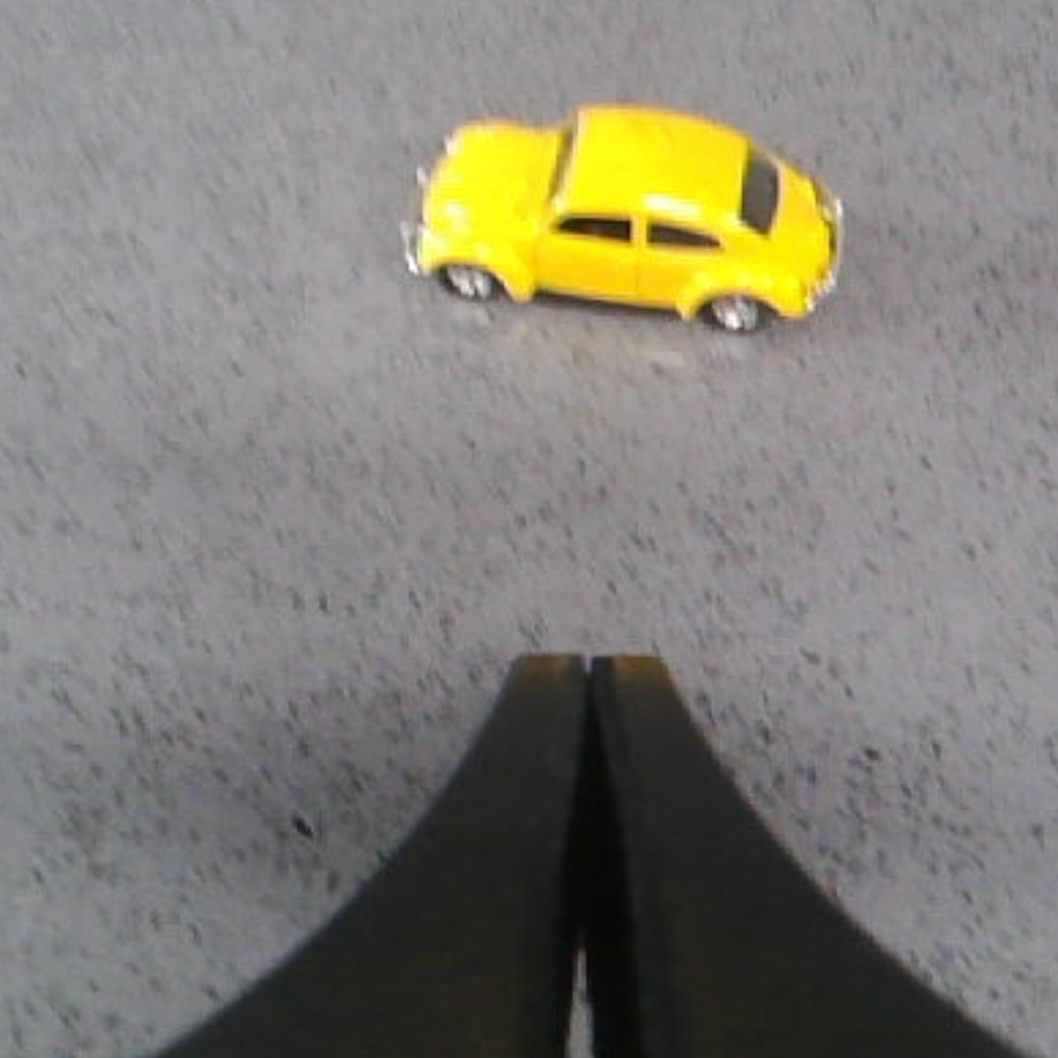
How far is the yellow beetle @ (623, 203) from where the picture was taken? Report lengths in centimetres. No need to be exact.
About 32 centimetres.

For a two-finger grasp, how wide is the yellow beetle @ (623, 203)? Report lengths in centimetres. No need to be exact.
About 5 centimetres.

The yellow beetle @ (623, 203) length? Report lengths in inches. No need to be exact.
About 4 inches.

